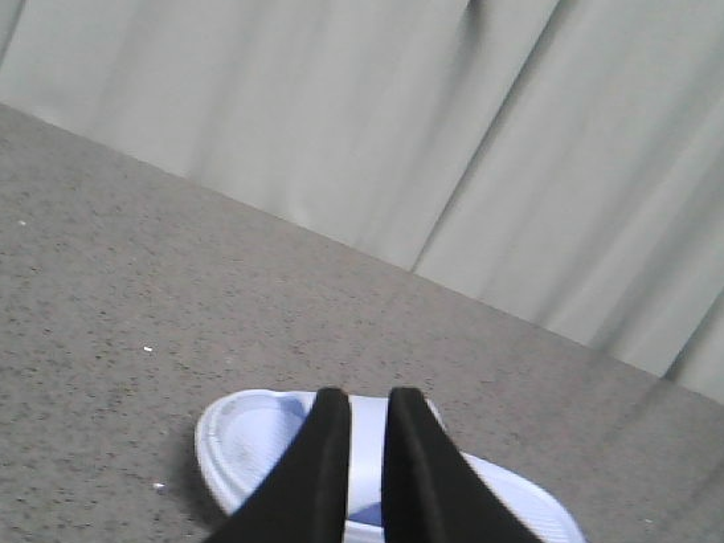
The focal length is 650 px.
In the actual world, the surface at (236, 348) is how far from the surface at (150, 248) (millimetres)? 113 mm
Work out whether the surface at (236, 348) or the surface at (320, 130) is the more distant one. the surface at (320, 130)
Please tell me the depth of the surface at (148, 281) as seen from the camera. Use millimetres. 444 mm
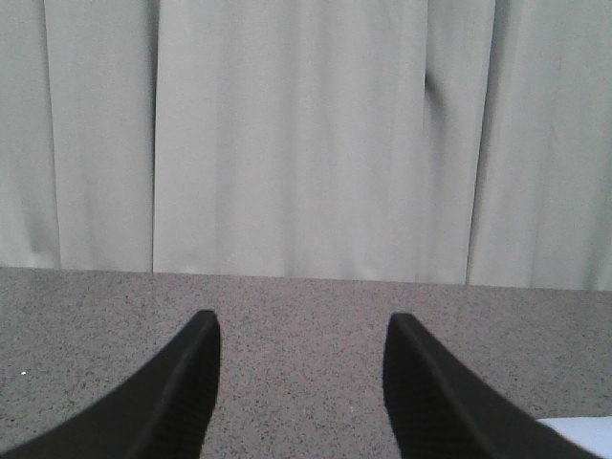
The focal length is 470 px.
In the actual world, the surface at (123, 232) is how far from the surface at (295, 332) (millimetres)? 267 mm
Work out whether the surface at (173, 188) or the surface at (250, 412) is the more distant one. the surface at (173, 188)
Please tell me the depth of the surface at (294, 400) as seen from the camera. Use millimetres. 406 mm
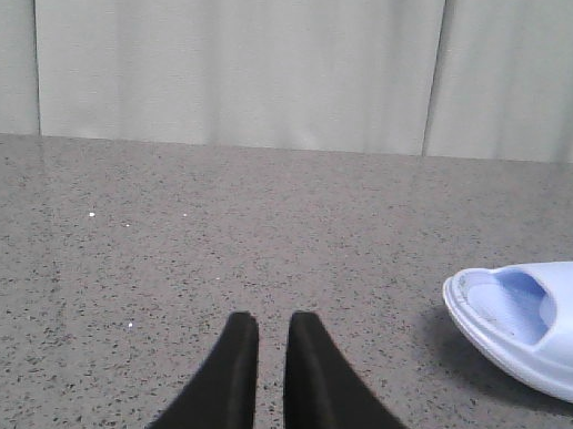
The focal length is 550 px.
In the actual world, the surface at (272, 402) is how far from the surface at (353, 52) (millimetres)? 426 mm
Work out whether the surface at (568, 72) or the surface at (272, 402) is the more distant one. the surface at (568, 72)
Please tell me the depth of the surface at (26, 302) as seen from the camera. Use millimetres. 324 mm
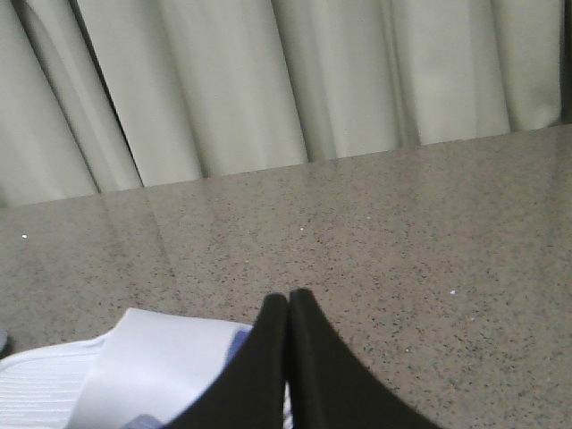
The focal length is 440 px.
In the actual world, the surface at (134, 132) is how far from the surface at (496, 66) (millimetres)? 524 mm
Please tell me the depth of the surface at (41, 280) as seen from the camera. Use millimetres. 480 mm
